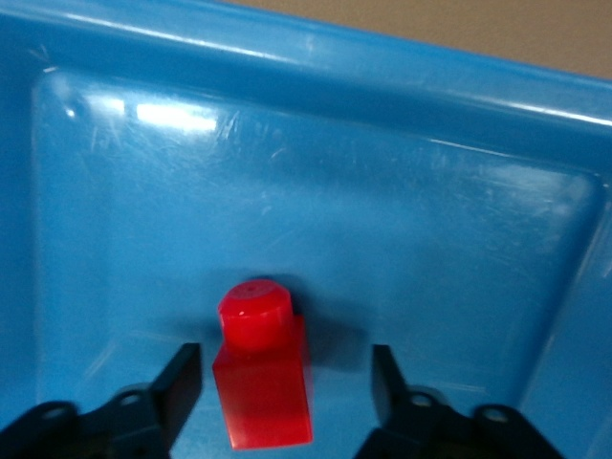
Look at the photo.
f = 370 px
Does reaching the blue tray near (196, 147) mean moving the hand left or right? Left.
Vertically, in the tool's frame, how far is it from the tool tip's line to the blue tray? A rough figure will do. Up 10 cm.
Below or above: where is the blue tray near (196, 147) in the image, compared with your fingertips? Above.
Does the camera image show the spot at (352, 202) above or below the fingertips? Above.
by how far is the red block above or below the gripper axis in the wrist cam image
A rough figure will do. Up 2 cm.
